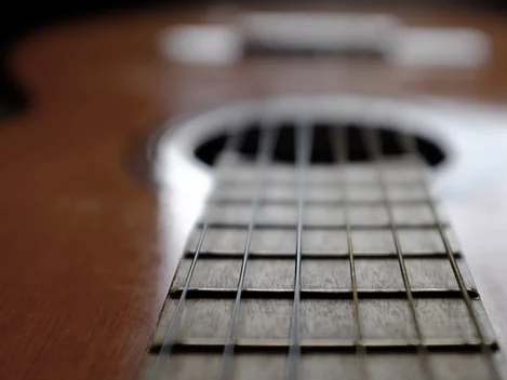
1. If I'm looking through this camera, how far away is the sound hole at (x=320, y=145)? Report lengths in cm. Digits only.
31.0
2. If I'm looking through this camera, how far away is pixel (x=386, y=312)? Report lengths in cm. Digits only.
20.4
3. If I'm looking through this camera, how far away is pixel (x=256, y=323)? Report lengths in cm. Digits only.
20.0
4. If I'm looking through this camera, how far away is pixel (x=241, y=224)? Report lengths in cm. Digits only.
23.6
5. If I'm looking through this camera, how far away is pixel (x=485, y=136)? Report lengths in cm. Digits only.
28.6
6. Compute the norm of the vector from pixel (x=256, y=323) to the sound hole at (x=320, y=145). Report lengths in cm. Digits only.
11.7
